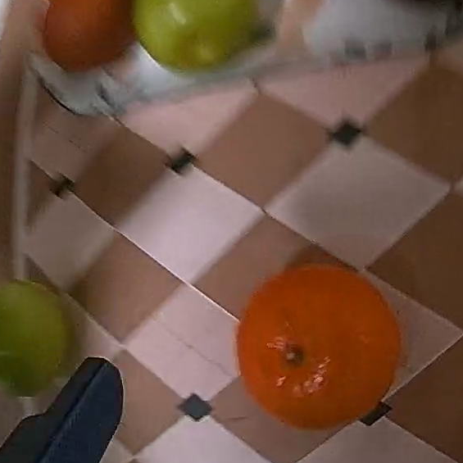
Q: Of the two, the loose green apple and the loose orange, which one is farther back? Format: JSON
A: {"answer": "loose green apple"}
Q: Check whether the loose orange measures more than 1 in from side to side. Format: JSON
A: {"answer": true}
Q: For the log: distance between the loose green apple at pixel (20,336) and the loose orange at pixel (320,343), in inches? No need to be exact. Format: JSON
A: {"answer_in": 6}
